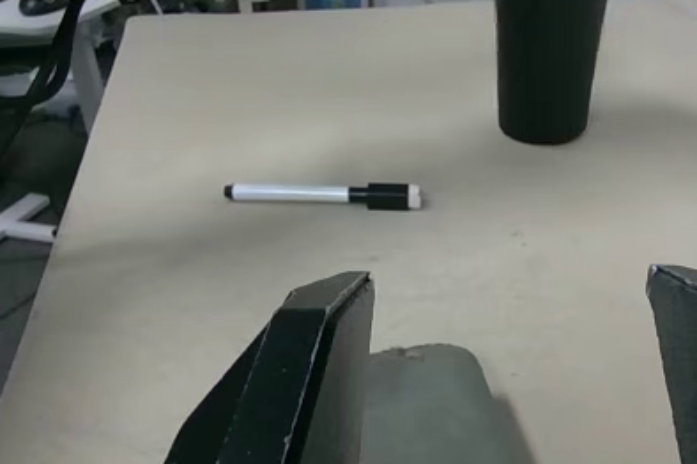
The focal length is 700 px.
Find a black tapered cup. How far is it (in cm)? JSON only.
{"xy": [552, 39], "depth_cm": 41.2}
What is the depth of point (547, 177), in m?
0.416
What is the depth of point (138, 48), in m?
0.610
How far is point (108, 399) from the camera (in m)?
0.263
